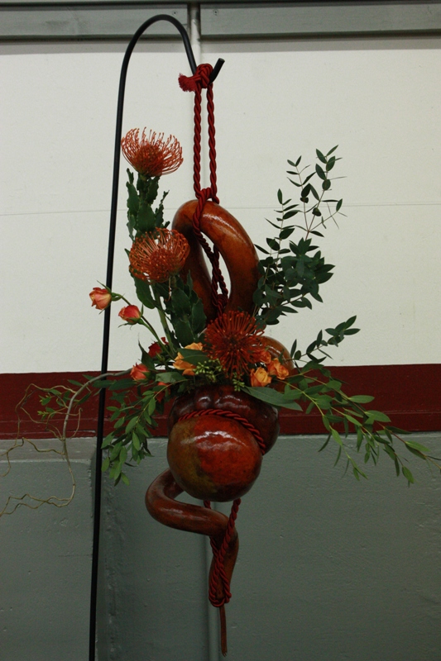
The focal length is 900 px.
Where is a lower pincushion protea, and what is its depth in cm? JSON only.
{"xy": [158, 255], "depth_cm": 138.0}
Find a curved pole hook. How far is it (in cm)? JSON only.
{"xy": [108, 282], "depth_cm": 164.2}
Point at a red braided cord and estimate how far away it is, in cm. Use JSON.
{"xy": [211, 191], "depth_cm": 146.3}
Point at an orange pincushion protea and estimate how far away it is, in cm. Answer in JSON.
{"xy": [234, 342], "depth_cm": 134.4}
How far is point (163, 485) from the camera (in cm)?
146.9
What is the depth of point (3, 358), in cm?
223.4
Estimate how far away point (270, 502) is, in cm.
211.6
